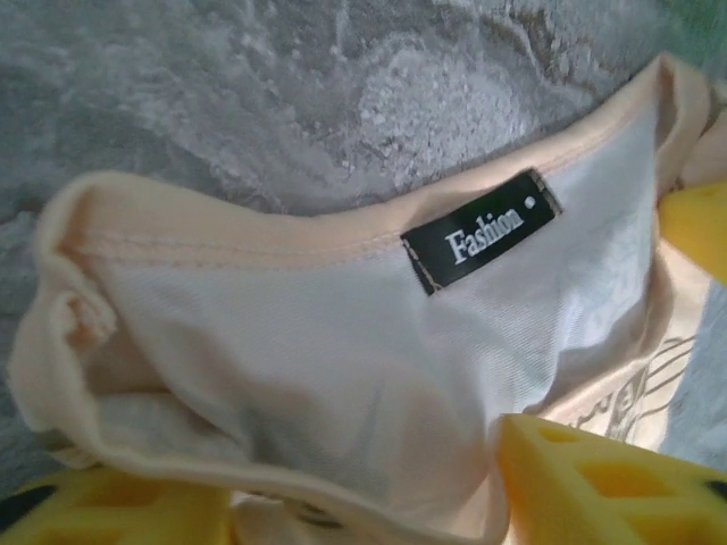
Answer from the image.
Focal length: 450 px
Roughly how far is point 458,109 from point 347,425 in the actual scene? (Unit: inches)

It comes to 3.1 in.

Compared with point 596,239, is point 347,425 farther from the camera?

no

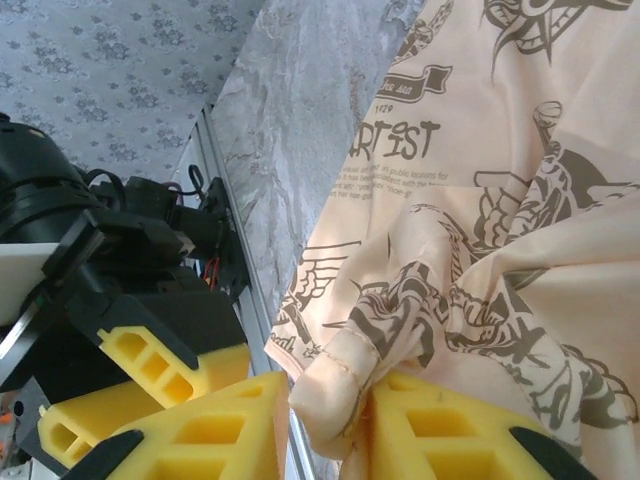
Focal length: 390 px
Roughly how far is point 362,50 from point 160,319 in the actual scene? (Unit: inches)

It comes to 11.9 in.

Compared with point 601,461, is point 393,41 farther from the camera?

yes

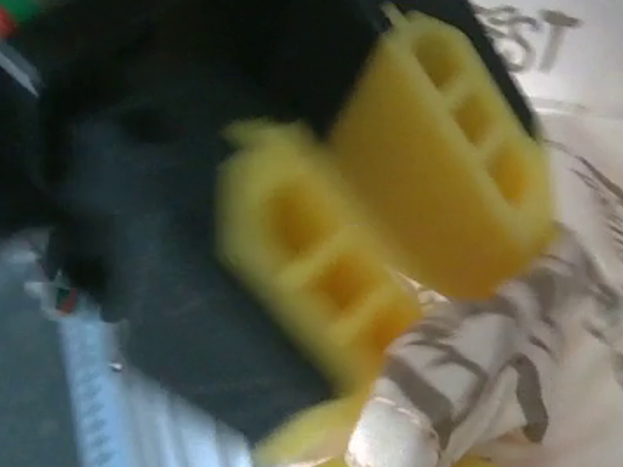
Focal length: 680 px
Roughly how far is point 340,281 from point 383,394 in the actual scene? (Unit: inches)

It comes to 0.8 in.

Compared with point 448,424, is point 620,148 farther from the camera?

yes

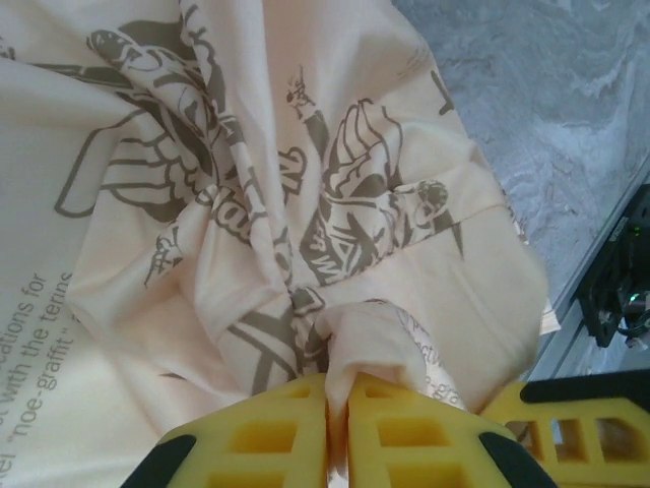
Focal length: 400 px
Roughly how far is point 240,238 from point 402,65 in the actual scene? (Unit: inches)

It comes to 4.8 in.

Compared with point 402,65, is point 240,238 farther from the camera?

no

